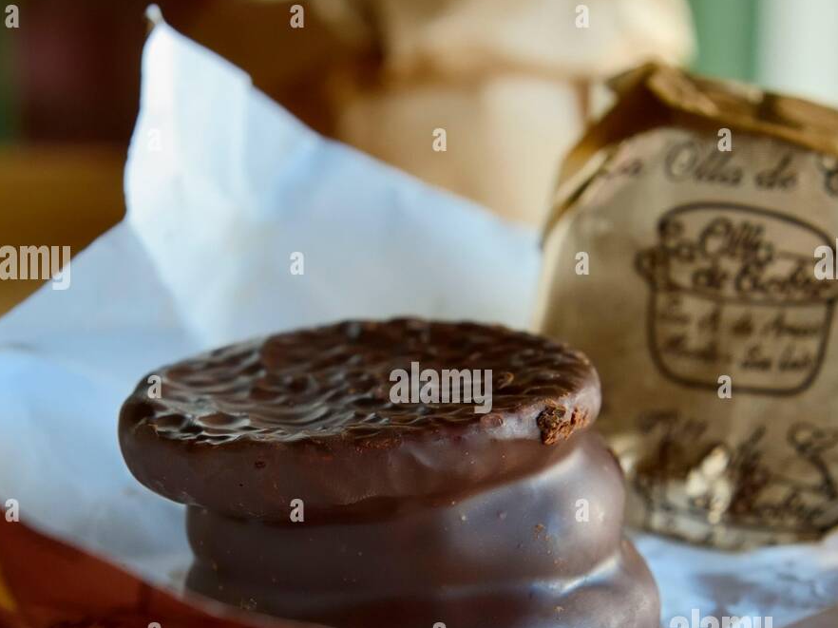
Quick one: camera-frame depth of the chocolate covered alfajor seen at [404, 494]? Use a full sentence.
From the lens, the chocolate covered alfajor seen at [404, 494] is about 23.2 cm away.
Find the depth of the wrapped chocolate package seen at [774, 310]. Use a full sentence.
The photo places the wrapped chocolate package seen at [774, 310] at a depth of 29.0 cm.
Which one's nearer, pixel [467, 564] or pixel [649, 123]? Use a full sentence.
Weighing pixel [467, 564] against pixel [649, 123] for camera distance, the nearer is pixel [467, 564].
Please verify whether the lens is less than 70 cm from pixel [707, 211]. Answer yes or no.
yes
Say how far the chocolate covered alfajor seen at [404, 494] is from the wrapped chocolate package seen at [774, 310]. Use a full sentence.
Between the chocolate covered alfajor seen at [404, 494] and the wrapped chocolate package seen at [774, 310], the distance is 8.1 cm.
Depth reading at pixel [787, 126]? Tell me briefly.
The distance from the camera to pixel [787, 126] is 28.5 cm.
